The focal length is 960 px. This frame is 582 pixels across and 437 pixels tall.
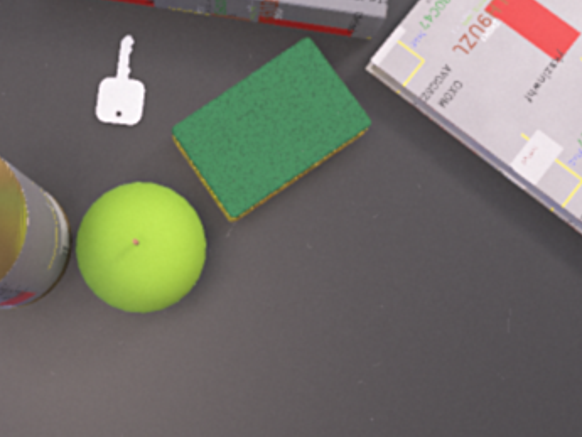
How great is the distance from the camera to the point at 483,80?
20.60 inches

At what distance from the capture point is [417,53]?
0.522 m

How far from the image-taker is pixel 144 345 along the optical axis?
1.677ft

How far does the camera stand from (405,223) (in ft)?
1.738

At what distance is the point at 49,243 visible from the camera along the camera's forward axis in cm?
44.1

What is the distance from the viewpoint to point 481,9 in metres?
0.527

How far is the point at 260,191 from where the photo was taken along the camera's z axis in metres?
0.498

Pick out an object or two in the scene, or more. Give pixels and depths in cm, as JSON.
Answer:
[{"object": "key", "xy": [120, 93], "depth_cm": 52.0}]
